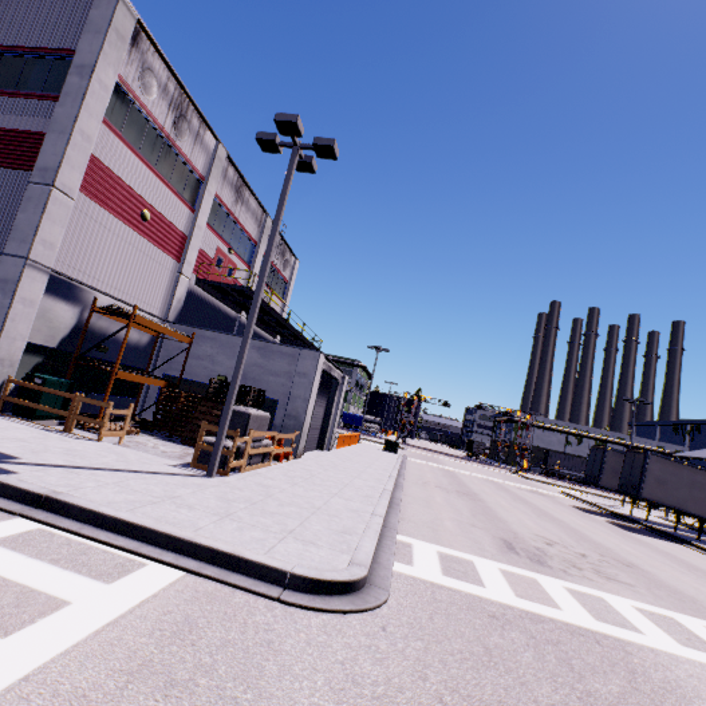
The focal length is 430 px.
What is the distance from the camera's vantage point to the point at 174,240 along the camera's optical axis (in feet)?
67.4

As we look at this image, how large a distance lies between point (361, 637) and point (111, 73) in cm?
1860

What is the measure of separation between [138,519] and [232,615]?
260cm

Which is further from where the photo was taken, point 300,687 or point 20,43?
point 20,43

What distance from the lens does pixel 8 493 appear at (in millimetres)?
6922

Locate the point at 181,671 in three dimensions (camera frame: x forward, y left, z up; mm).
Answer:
(3941, 1595, -2944)

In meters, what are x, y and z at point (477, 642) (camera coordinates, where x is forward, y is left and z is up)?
(6.07, -1.70, -4.00)

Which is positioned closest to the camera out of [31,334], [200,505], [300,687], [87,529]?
[300,687]

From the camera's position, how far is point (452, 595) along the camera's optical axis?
25.1 ft

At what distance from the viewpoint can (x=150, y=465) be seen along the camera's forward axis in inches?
428

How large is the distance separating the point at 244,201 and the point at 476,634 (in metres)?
26.1

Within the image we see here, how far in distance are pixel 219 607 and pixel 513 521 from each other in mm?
15263

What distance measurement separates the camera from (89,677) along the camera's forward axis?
3.58 meters

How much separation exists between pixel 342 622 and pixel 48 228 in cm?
1473

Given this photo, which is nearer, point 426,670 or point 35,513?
point 426,670

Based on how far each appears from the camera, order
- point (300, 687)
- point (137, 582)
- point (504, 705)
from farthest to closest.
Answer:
point (137, 582)
point (504, 705)
point (300, 687)

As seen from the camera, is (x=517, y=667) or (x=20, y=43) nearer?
(x=517, y=667)

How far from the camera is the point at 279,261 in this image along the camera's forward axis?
113 feet

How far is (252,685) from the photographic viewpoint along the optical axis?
401 centimetres

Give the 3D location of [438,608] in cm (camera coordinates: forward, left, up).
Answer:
(690, -133, -404)

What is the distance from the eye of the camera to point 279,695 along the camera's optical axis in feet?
13.0

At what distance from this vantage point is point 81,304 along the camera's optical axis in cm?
1573

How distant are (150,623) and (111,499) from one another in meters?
3.63
